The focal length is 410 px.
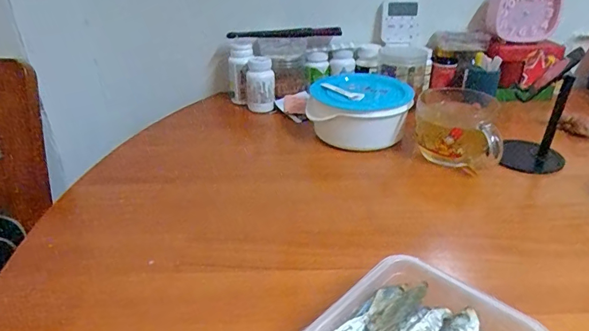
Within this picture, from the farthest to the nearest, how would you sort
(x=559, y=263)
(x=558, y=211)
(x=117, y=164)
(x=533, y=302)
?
(x=117, y=164), (x=558, y=211), (x=559, y=263), (x=533, y=302)

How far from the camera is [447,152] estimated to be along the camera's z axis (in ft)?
1.810

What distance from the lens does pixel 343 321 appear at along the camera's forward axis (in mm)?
294

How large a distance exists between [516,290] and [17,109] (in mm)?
715

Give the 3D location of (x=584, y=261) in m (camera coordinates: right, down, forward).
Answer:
(0.287, 0.095, 0.410)

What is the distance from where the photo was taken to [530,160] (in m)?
0.596

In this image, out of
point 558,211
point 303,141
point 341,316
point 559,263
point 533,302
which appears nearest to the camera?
point 341,316

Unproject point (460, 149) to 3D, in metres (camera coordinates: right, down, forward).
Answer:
(0.219, -0.021, 0.547)

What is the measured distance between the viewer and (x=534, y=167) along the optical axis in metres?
0.582

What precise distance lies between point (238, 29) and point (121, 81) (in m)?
0.234

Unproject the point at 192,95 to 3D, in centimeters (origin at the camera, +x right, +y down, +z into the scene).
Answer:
(-23.3, -16.0, 95.0)

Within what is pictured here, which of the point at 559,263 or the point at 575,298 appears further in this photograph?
the point at 559,263

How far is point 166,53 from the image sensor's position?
28.69 inches

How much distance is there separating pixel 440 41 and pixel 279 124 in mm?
369

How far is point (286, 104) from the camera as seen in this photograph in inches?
30.17

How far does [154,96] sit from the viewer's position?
885 mm

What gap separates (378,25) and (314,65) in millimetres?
161

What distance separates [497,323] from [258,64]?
569 millimetres

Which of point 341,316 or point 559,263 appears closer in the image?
point 341,316

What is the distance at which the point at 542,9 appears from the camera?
0.768 meters

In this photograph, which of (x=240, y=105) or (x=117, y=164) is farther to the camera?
(x=240, y=105)

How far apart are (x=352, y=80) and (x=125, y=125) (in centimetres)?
55.2

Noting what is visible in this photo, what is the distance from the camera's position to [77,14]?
45.4cm
